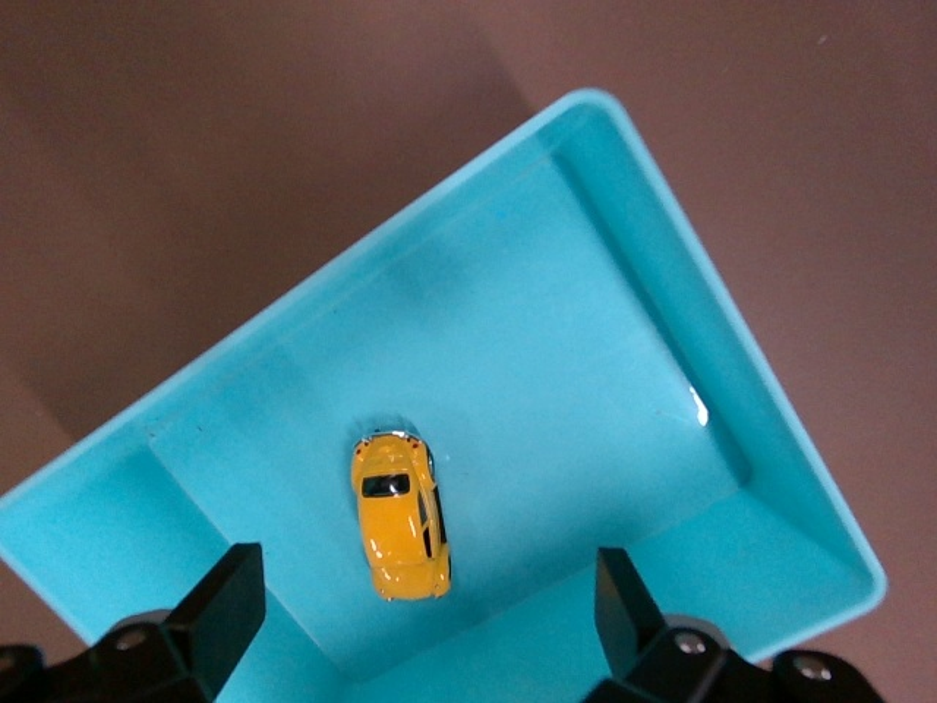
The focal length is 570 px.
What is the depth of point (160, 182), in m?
0.302
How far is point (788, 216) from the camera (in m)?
0.290
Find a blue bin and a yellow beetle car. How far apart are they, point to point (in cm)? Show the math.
Blue bin: pixel (538, 318), depth ~ 31.0 cm
Yellow beetle car: pixel (391, 462), depth ~ 31.2 cm
Difference in the image plane ~ 11.3 cm
Depth difference = 31.2 - 31.0 = 0.2 cm
Total distance = sqrt(difference in the image plane**2 + depth difference**2) = sqrt(11.3**2 + 0.2**2) = 11.3 cm
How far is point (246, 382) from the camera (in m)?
0.330
